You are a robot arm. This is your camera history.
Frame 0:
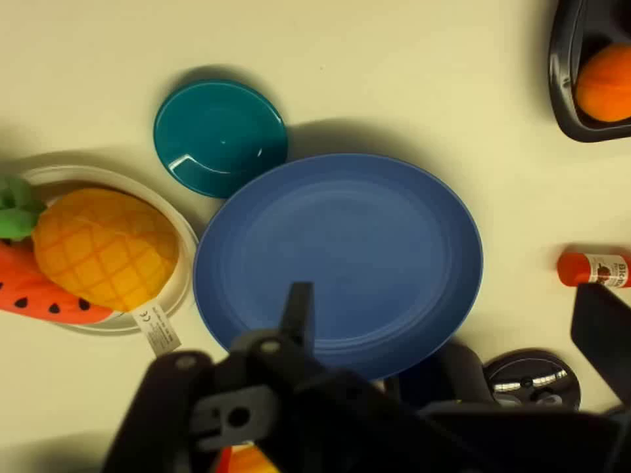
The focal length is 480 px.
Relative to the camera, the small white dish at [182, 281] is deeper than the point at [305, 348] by 12.4 inches.
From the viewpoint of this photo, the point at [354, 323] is 19.1 inches away.
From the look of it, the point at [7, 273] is 14.8 inches from the camera.
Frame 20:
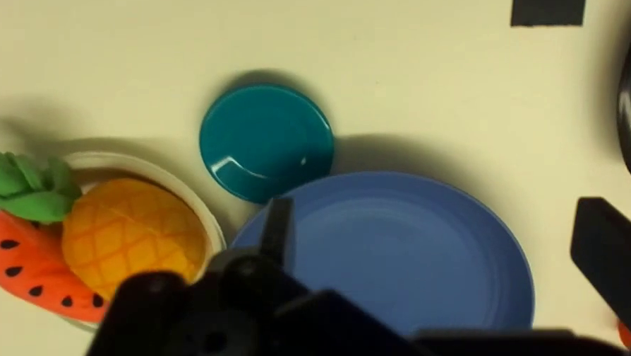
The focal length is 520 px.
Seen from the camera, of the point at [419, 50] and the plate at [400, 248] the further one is the plate at [400, 248].
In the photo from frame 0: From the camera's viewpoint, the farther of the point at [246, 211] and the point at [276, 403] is the point at [246, 211].
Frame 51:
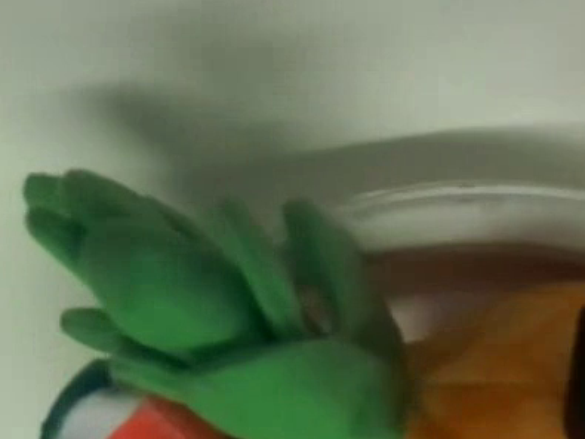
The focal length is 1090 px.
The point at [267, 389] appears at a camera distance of 7.5 inches.
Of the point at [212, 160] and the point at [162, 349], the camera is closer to the point at [162, 349].
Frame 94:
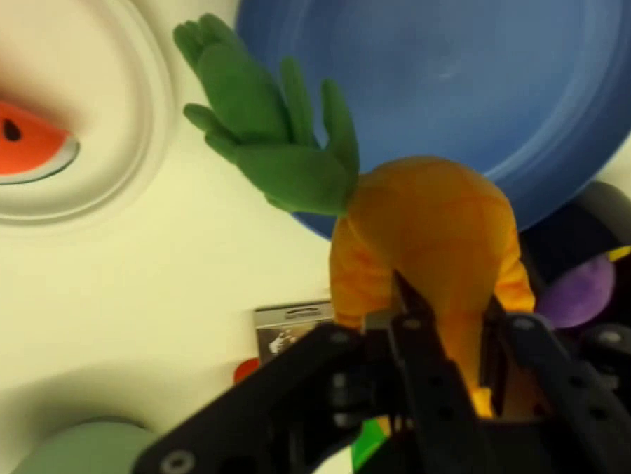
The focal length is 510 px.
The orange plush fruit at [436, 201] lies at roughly 6.3 inches from the camera.
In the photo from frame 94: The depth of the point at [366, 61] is 11.8 inches.
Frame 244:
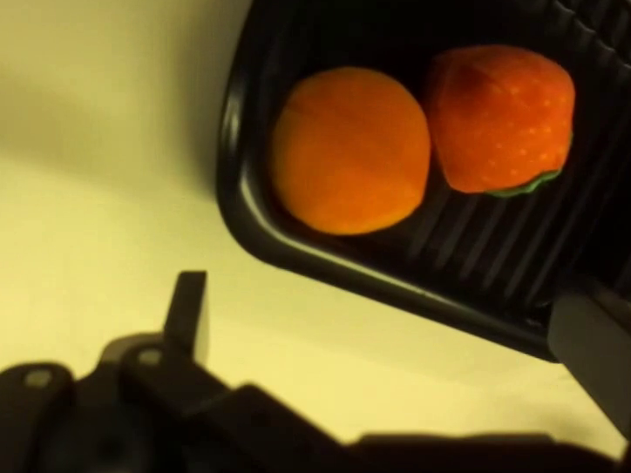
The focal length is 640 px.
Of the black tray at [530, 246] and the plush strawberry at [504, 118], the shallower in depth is the plush strawberry.
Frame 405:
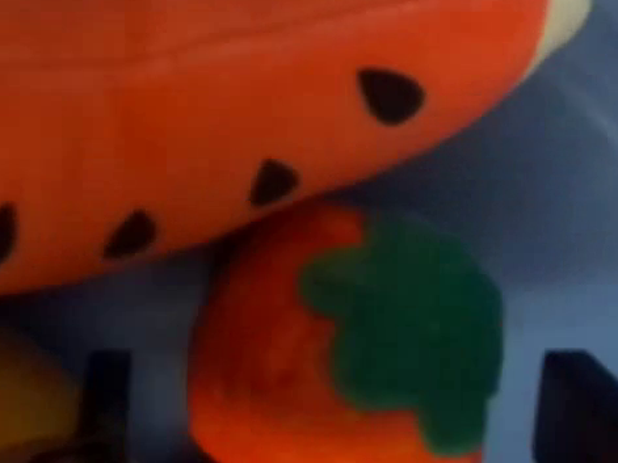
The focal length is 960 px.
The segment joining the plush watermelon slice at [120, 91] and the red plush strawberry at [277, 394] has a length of 2.4 inches.
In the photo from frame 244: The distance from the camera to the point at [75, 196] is 7.6 inches.
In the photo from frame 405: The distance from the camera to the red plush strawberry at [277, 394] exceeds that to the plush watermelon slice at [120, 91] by 1.5 inches.
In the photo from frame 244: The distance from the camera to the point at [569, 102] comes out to 8.7 inches.
